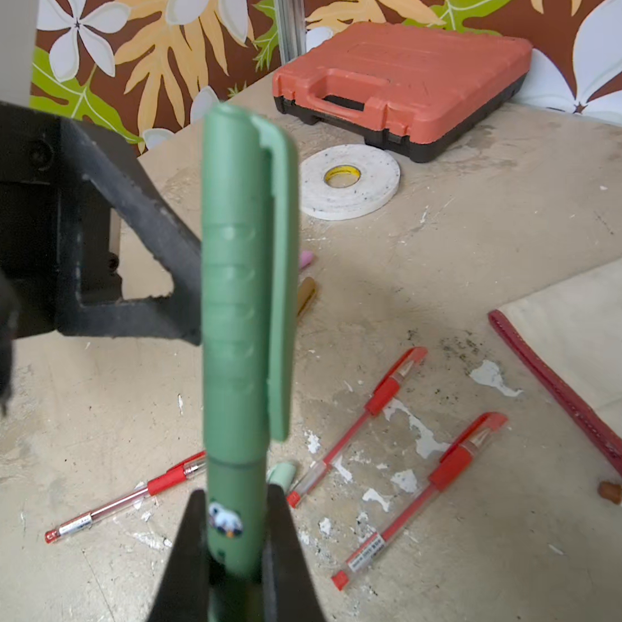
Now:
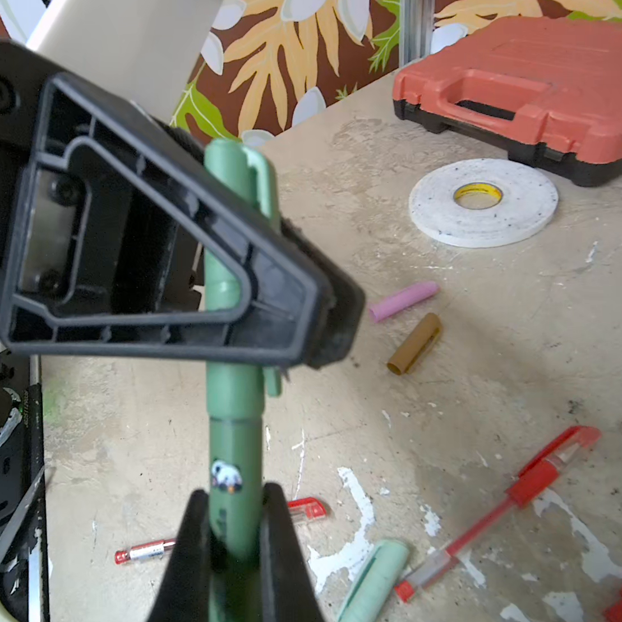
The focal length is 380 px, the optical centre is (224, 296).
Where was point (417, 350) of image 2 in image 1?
[298, 309]
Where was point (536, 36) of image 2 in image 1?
[379, 39]
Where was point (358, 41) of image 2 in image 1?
[241, 42]
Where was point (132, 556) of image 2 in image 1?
[61, 532]
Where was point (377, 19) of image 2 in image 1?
[256, 22]
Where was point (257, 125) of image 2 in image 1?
[156, 124]
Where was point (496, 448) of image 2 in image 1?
[358, 376]
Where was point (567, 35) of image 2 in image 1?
[401, 39]
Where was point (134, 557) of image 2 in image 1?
[64, 533]
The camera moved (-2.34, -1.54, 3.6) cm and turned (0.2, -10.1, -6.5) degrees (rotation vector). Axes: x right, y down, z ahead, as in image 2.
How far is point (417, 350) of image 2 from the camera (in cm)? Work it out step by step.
Match in image 1: (298, 309)
Lens distortion: small
With the camera's turn undone = (298, 309) rotated by (-0.2, 10.1, 6.5) degrees = (368, 324)
Disparity in x = 368 - 417 = -49 px
Pixels from centre = 368 - 224 = 144 px
Depth = (focal length * move right - pixels from centre * move ahead) / disparity = (380 * (-2.34) - 144 * 3.6) / (-49) = (-889.2 - 518.4) / (-49) = -1407.6 / (-49) = 28.7 cm
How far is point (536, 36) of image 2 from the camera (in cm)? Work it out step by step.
Match in image 1: (379, 39)
Lens distortion: small, but non-square pixels can throw off triangulation
Estimated depth ~ 44.0 cm
